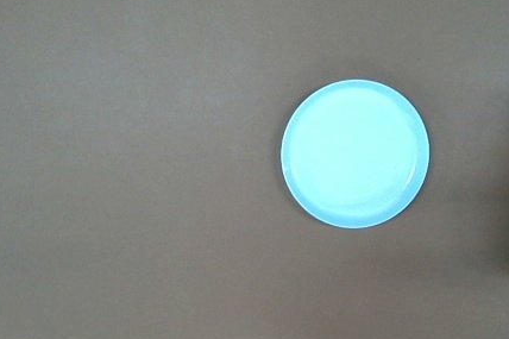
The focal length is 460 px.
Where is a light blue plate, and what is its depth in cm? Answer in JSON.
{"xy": [354, 157], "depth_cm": 59.2}
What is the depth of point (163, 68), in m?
0.583
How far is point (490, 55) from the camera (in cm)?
56.6
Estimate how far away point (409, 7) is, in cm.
55.8
